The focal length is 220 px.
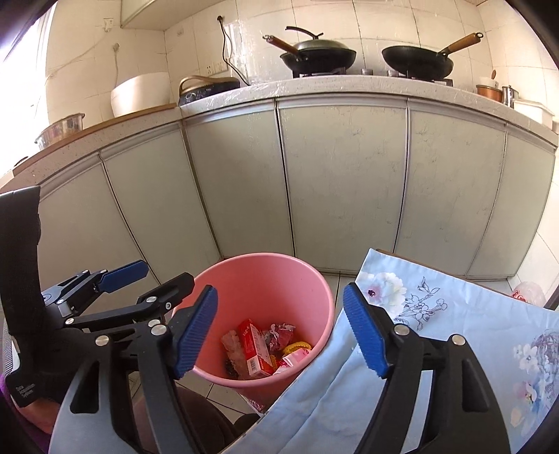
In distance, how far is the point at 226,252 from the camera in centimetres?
102.4

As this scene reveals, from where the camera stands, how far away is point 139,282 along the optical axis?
578 mm

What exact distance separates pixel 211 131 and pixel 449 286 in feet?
2.64

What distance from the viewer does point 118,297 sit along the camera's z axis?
1.629 feet

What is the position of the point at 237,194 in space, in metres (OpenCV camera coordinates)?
(-0.164, -0.139, 0.813)

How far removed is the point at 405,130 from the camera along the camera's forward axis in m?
0.50

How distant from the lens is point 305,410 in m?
0.15

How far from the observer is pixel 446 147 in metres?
0.47

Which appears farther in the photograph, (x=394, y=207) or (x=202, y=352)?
(x=394, y=207)

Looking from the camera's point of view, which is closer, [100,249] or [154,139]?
[100,249]

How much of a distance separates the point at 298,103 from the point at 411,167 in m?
0.39

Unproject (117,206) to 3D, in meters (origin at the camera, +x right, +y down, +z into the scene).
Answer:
(-0.471, -0.069, 0.492)

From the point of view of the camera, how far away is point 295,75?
70.7 cm

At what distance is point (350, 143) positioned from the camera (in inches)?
23.02

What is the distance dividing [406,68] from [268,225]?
85.1 cm

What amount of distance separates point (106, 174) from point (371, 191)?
2.647 feet

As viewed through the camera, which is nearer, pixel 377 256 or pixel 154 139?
pixel 377 256

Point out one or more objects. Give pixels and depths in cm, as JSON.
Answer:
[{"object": "pink bin", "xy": [262, 258], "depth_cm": 36.0}, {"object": "light blue floral cloth", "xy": [454, 314], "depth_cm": 20.0}, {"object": "red box", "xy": [253, 346], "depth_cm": 34.4}]
